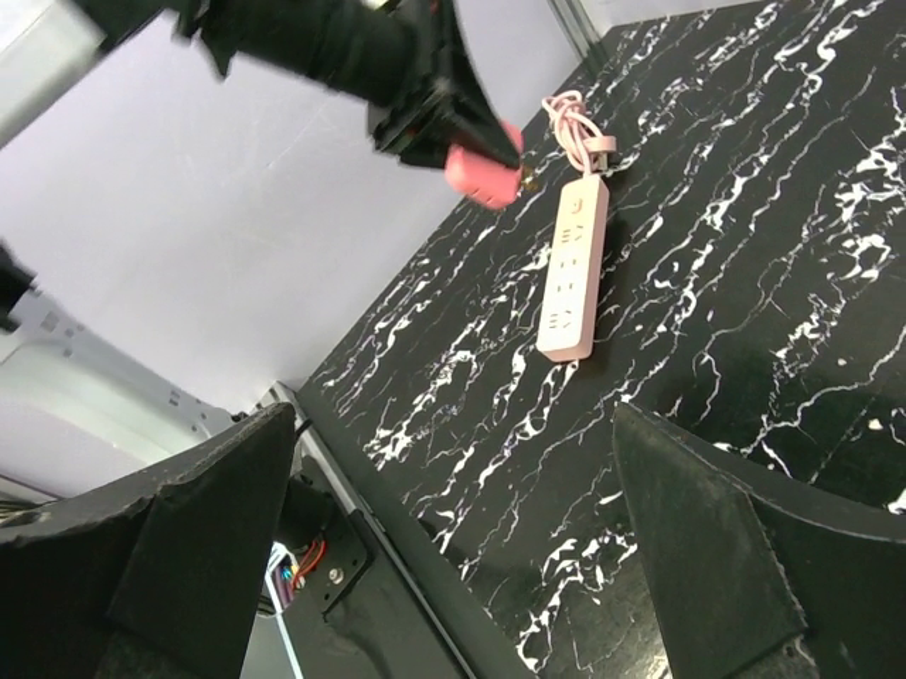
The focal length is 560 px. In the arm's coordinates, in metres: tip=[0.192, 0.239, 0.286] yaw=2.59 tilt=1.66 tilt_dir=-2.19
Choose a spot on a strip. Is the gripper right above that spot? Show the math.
Strip: pixel (572, 268)
Where the gripper would land: (747, 671)
Gap right in the picture ≈ -0.021 m
Gap up in the picture ≈ 0.334 m
Picture right, in the arm's axes = (cos(yaw), sin(yaw)) = (cos(2.59), sin(2.59)) = (-0.852, 0.524)
Picture up, in the arm's axes = (-sin(yaw), cos(yaw)) = (-0.524, -0.852)
Move = gap right × picture right + gap up × picture up = -0.021 × (-0.852, 0.524) + 0.334 × (-0.524, -0.852) = (-0.157, -0.296) m
Goal = tip + move = (0.192, 0.239) + (-0.157, -0.296) = (0.035, -0.057) m
Length of the move = √((-0.157)² + (-0.296)²) = 0.335 m
Lined up (within 0.02 m)? 0.335 ≥ 0.02, so no
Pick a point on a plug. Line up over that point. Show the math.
Plug: pixel (482, 170)
Where the gripper would land: (747, 671)
Gap right in the picture ≈ -0.019 m
Gap up in the picture ≈ 0.268 m
Picture right, in the arm's axes = (cos(yaw), sin(yaw)) = (cos(2.59), sin(2.59)) = (-0.852, 0.524)
Picture up, in the arm's axes = (-sin(yaw), cos(yaw)) = (-0.524, -0.852)
Move = gap right × picture right + gap up × picture up = -0.019 × (-0.852, 0.524) + 0.268 × (-0.524, -0.852) = (-0.124, -0.238) m
Goal = tip + move = (0.192, 0.239) + (-0.124, -0.238) = (0.068, 0.001) m
Length of the move = √((-0.124)² + (-0.238)²) = 0.268 m
Lined up to begin with (within 0.02 m)? 0.268 ≥ 0.02, so no
